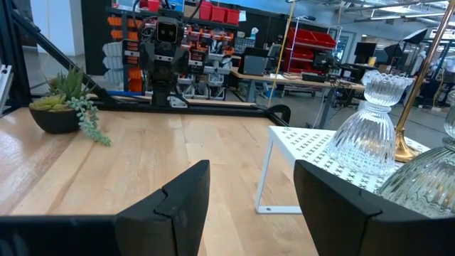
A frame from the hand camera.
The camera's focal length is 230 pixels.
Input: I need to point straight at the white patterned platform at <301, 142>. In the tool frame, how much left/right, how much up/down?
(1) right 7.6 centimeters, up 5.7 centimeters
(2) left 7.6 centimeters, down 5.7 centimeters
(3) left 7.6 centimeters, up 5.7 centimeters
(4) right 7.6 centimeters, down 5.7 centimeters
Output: (4)
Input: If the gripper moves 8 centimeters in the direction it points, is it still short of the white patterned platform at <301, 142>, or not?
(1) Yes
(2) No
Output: (1)
